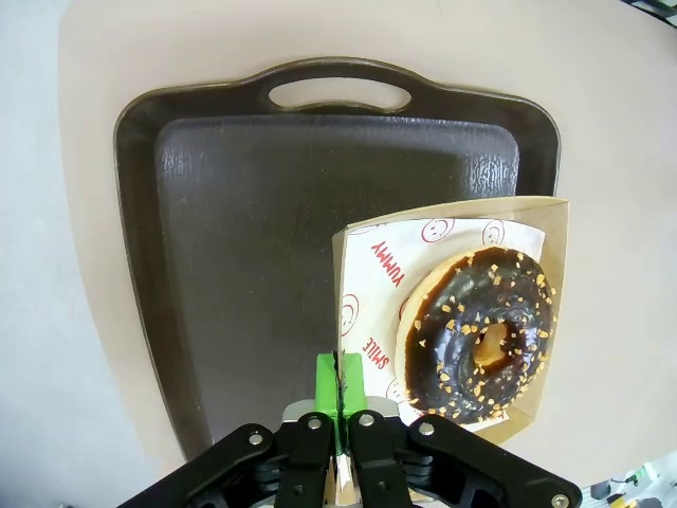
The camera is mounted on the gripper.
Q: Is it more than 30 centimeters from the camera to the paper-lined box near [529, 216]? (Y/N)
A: N
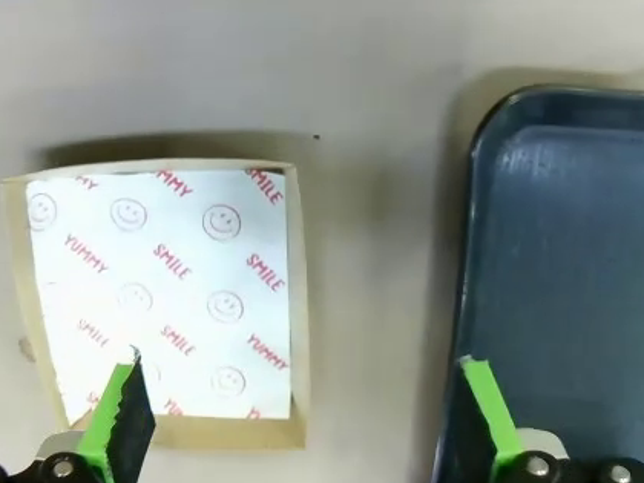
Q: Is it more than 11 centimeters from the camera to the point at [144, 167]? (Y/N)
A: Y
